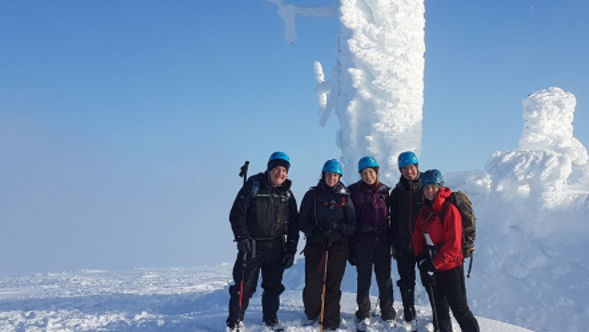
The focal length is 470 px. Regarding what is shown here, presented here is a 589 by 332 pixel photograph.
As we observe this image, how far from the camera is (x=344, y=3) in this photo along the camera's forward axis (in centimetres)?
1763

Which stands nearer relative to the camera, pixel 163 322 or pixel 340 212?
pixel 340 212

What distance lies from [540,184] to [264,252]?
31.8 feet

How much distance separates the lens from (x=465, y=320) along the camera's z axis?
4976mm

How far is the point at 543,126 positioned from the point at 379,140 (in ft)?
19.0

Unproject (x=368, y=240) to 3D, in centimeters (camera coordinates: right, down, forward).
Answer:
(98, 98, 605)

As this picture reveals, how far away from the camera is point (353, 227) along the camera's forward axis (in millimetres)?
5904

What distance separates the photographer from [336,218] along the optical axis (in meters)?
5.90

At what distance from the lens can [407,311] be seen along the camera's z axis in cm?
615

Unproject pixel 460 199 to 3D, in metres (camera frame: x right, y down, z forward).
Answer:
(1.93, 0.38, 5.22)

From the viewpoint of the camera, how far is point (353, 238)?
616cm

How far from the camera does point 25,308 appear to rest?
401 inches

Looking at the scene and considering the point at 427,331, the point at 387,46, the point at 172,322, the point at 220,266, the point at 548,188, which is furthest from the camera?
the point at 220,266

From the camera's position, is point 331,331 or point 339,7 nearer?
point 331,331

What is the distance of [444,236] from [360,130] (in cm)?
1334

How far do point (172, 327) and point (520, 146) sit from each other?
1272 centimetres

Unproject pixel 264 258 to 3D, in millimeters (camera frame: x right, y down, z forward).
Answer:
(-369, 1199, 6137)

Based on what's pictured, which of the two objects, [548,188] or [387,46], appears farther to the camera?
[387,46]

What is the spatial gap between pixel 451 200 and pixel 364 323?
78.0 inches

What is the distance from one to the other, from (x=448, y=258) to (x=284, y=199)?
2285mm

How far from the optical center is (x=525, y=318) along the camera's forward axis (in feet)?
34.8

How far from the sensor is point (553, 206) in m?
12.1

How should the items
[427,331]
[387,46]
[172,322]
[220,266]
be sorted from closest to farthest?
1. [427,331]
2. [172,322]
3. [387,46]
4. [220,266]
